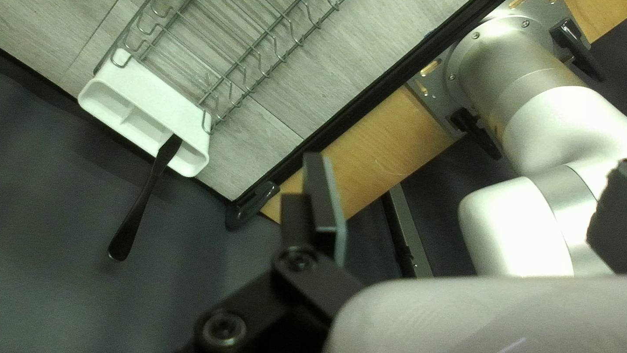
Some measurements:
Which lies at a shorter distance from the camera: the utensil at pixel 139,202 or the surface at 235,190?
The utensil at pixel 139,202.
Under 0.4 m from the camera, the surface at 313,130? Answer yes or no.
No.
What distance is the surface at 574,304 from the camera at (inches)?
Approximately 3.2 in.
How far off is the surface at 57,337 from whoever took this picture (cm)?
Approximately 43.2 cm.
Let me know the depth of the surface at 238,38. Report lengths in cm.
Approximately 56.3 cm.
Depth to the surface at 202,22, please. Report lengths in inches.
Approximately 21.5 in.
